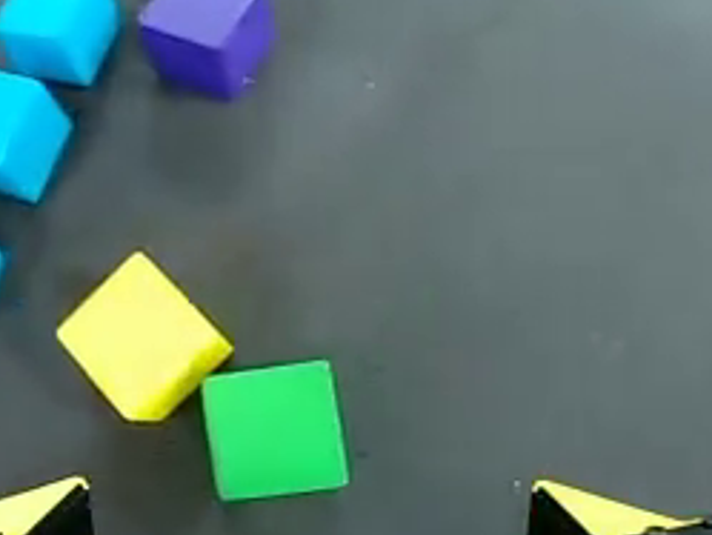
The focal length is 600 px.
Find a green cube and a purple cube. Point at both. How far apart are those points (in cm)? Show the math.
Green cube: pixel (270, 416), depth ≈ 13.7 cm
Purple cube: pixel (207, 27), depth ≈ 16.5 cm
Difference in the image plane ≈ 10.7 cm
Depth difference = 16.5 - 13.7 = 2.8 cm
Distance = √(difference in the image plane² + depth difference²) = √(10.7² + 2.8²) = 11.1 cm
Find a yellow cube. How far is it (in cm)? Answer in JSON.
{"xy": [138, 336], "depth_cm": 14.2}
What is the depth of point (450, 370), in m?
0.168
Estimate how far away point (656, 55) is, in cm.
19.6
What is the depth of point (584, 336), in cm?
17.0
